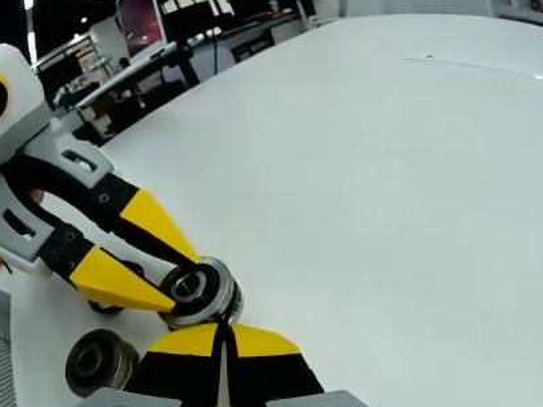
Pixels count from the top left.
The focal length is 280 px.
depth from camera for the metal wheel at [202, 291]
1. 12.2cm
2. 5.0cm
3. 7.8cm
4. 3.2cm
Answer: 1.
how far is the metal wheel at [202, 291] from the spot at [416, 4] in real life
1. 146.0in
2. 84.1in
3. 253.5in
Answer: 2.
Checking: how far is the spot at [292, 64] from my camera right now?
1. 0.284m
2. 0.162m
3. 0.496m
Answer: 3.
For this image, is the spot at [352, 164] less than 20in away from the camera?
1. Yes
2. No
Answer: 1.
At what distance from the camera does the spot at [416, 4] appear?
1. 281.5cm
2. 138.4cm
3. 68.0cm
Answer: 2.
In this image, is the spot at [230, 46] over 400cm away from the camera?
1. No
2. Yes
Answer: 1.
